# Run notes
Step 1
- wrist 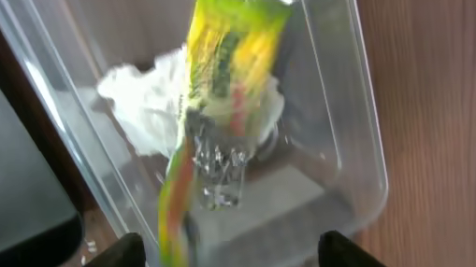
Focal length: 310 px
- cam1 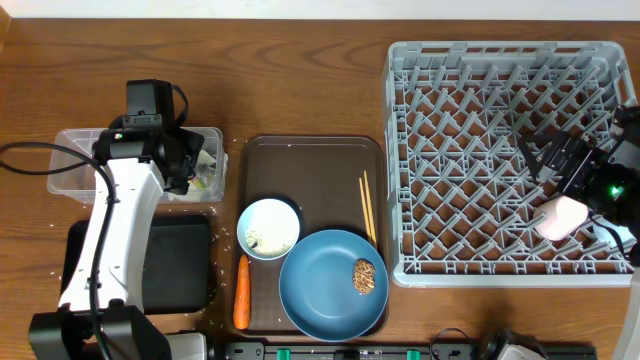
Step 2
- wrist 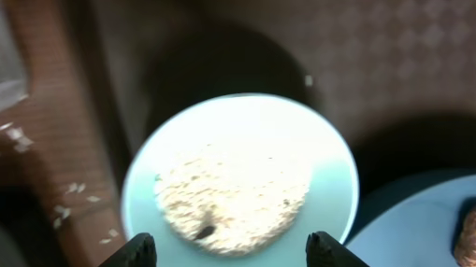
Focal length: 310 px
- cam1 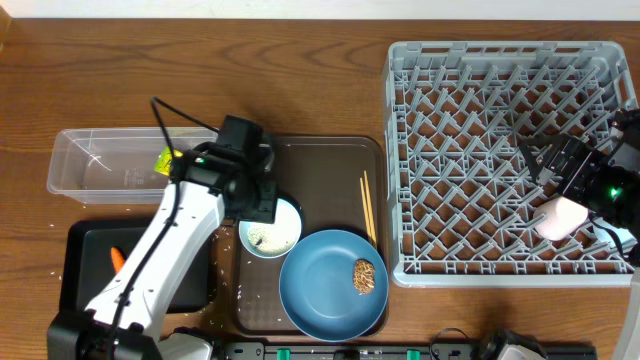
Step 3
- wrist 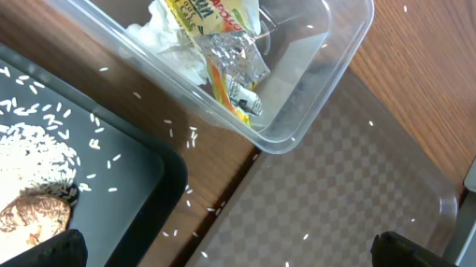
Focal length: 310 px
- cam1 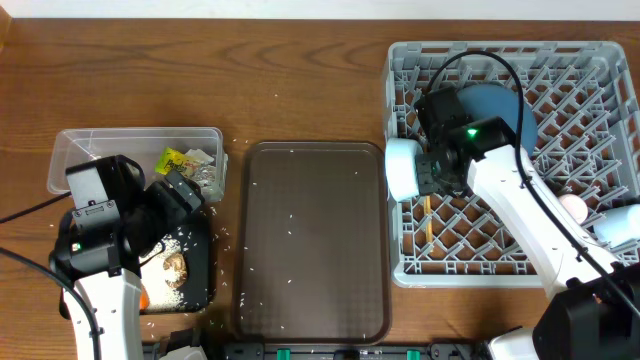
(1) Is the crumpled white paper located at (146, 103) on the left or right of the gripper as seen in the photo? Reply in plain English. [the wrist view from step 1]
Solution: Left, that's it.
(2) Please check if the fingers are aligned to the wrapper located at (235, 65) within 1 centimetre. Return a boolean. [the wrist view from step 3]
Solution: False
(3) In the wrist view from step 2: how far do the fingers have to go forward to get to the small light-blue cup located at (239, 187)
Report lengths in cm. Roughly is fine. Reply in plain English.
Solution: Looks like 8 centimetres.
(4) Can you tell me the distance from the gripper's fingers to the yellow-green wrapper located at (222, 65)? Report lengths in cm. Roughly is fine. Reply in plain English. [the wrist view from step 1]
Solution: Looks like 10 centimetres.
